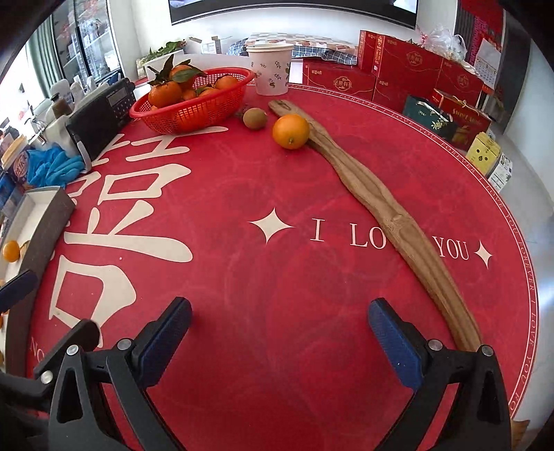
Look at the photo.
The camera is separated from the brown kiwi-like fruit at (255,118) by 201 mm.
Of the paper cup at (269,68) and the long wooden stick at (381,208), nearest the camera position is the long wooden stick.
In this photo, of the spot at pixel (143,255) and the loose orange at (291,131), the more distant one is the loose orange at (291,131).
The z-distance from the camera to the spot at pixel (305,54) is 985 mm.
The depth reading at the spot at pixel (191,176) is 179 mm.
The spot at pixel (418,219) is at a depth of 147 mm.
